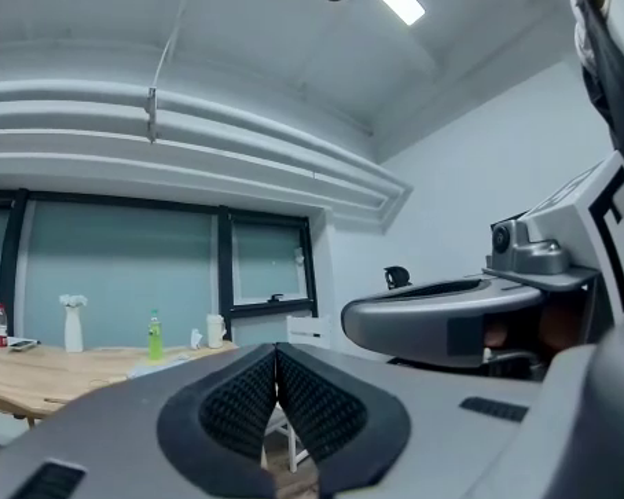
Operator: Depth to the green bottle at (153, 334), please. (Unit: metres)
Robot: 0.736 m.
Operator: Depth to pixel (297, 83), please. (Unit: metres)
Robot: 1.956 m.
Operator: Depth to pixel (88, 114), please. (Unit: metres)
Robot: 0.577 m.
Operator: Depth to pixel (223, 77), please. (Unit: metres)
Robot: 1.505 m.
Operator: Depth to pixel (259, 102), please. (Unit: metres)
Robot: 1.697 m.
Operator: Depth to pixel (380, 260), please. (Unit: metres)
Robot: 2.435 m.
